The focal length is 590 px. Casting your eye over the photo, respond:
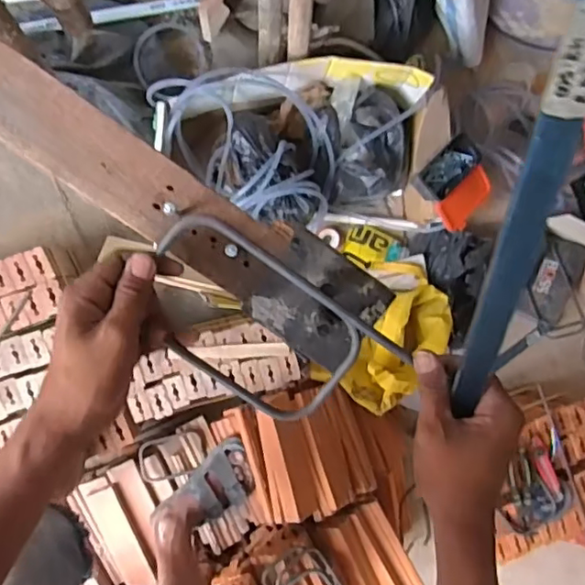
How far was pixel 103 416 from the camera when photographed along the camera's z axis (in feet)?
1.219

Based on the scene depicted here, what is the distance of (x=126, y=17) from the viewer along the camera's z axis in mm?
1262

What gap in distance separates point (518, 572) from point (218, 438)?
0.955 m

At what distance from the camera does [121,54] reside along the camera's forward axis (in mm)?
1221

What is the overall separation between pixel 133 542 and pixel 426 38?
126.6cm

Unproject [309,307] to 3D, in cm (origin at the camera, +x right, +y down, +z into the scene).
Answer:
(1.3, 1.4, 45.3)

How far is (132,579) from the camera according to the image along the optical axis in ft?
3.763

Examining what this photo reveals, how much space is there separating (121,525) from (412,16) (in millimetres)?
1196

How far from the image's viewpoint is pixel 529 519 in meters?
1.250

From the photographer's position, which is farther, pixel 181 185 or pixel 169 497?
pixel 169 497

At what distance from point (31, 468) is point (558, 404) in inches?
46.98

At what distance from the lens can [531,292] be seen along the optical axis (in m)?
1.415

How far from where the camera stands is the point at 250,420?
1.154 metres

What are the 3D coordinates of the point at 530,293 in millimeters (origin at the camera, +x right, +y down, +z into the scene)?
(563, 10, 1413)

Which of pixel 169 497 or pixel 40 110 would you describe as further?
pixel 169 497

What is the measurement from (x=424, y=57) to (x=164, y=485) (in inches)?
43.31

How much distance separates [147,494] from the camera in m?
1.182

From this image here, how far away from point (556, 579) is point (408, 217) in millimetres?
1035

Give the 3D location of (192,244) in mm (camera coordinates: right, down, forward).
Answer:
(-76, -34, 447)

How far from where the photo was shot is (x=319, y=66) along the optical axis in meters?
1.194
